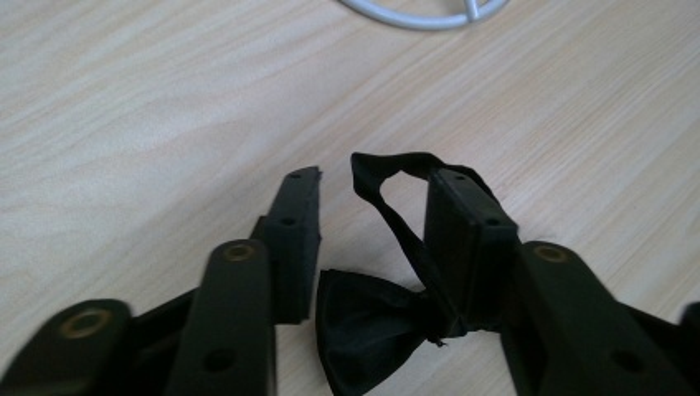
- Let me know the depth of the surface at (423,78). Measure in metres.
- Roughly 0.17 metres
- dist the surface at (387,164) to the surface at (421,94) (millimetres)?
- Roughly 40 millimetres
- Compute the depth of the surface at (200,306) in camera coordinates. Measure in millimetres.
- Roughly 60 millimetres
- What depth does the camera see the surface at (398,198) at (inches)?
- Roughly 6 inches
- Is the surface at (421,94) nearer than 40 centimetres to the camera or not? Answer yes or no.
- Yes
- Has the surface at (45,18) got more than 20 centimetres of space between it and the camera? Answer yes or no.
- No
